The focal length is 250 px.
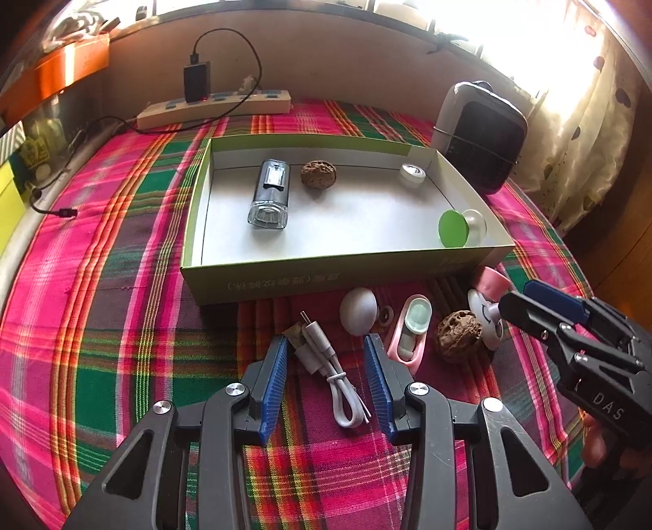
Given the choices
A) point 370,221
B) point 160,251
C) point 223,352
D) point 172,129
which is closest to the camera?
point 223,352

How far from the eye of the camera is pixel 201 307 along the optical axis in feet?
0.432

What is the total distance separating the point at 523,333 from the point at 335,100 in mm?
504

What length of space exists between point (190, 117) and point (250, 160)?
0.681ft

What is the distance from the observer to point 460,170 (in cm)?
25.2

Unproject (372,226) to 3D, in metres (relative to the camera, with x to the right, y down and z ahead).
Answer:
(0.036, -0.040, 0.194)

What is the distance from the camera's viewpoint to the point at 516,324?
0.118 meters

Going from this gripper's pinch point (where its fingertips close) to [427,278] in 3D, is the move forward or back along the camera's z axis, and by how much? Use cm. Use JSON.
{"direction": "forward", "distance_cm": 4.1}

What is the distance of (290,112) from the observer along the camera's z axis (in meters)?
0.338

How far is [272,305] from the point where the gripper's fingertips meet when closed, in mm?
37

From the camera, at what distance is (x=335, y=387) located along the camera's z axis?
4.54 inches

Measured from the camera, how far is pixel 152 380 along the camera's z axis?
0.102 meters

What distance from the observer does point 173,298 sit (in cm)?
13.1

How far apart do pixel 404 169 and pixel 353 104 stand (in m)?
0.314

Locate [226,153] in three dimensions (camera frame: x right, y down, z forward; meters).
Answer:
(-0.090, -0.112, 0.194)

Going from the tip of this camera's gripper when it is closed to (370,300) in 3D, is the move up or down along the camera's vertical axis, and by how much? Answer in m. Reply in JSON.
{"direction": "up", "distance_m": 0.023}

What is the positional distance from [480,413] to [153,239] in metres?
0.215

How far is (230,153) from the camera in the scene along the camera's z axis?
197mm

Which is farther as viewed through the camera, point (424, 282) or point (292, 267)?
point (424, 282)

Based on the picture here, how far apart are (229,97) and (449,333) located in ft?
1.385

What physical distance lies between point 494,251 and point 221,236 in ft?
0.669

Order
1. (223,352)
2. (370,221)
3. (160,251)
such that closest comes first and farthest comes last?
(223,352) < (160,251) < (370,221)

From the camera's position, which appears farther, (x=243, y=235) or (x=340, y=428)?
(x=243, y=235)

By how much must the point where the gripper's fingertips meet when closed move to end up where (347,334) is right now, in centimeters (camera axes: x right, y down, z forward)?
(1.2, -0.2, 0.7)

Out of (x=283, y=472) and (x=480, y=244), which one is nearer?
(x=283, y=472)

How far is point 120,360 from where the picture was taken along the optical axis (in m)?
0.102

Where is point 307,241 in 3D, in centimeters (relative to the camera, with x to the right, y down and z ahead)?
(-1.3, -2.4, 17.2)
